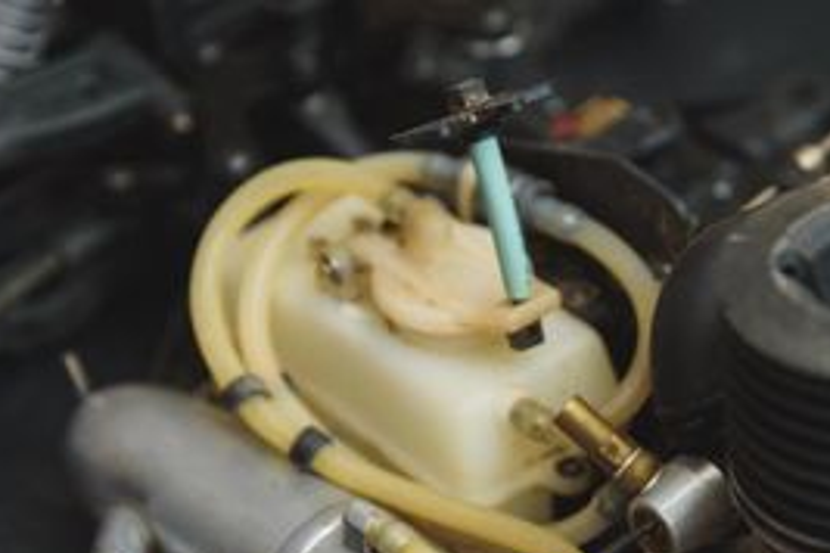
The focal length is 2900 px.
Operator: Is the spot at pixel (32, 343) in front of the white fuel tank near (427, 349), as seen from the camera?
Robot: no
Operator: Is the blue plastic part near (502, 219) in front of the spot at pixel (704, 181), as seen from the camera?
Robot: yes
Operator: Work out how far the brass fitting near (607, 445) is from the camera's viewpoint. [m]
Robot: around 0.395 m
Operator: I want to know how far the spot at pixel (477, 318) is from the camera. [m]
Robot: around 0.410 m
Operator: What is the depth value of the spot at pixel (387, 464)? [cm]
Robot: around 42.3 cm
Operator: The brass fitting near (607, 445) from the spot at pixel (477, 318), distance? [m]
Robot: around 0.030 m
